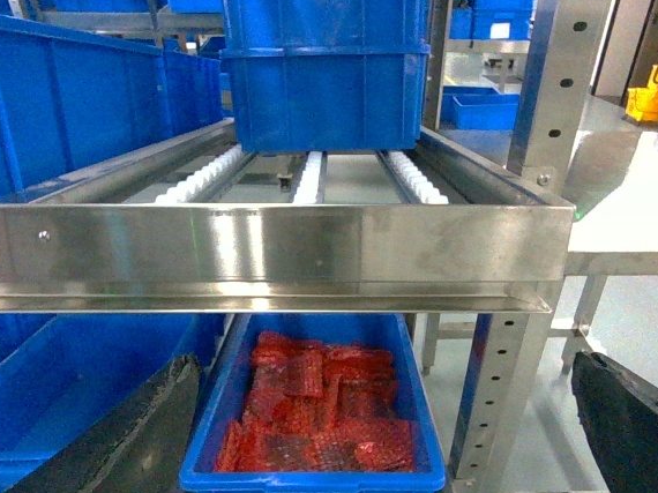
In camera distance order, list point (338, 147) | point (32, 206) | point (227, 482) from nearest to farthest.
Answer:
point (32, 206) → point (227, 482) → point (338, 147)

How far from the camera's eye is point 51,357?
980 millimetres

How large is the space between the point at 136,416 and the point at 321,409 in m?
0.803

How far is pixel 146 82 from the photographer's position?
0.778 meters

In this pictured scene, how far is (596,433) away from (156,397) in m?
0.085

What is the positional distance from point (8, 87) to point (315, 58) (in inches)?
18.32

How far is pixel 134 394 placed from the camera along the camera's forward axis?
0.268ft

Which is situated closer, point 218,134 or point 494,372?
point 494,372

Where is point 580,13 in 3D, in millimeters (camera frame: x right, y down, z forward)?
(227, -211, 421)

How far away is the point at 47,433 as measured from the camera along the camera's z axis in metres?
0.900

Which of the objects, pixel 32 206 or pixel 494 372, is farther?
pixel 494 372

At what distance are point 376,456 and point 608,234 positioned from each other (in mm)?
469

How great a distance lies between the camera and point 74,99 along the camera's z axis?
0.564 meters

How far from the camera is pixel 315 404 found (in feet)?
2.787

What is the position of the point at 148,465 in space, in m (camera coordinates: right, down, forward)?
(-0.031, 0.037, 0.077)

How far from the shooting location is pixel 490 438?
2.286 feet

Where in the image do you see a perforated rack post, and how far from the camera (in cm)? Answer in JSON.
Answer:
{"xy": [507, 375], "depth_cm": 63.4}

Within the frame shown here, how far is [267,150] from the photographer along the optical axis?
849 millimetres
